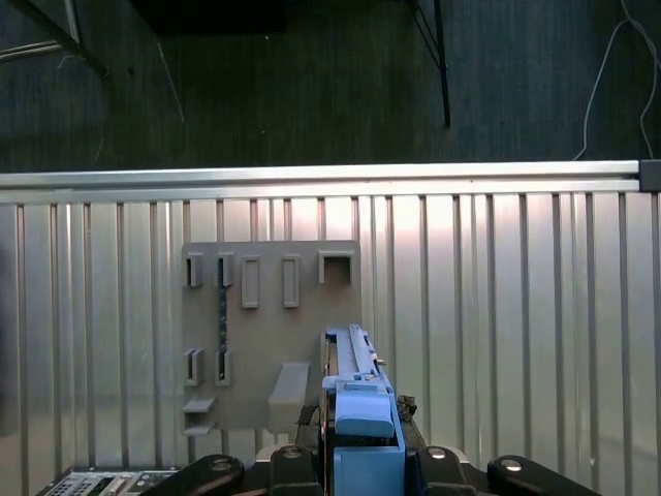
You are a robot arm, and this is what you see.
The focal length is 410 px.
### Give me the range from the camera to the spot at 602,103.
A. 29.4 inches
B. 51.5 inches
B

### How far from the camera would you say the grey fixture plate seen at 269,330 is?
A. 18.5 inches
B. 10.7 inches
A

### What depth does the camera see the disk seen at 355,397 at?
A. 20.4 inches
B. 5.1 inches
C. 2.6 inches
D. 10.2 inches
B

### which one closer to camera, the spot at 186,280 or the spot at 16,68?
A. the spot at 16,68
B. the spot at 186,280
B

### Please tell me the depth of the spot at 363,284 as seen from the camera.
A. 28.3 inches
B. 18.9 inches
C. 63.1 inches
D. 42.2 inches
B

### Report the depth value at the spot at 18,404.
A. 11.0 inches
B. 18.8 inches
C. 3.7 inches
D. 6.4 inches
B

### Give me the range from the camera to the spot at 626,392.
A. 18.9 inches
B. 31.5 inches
A

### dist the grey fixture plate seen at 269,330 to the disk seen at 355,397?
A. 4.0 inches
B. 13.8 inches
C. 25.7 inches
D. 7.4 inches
B

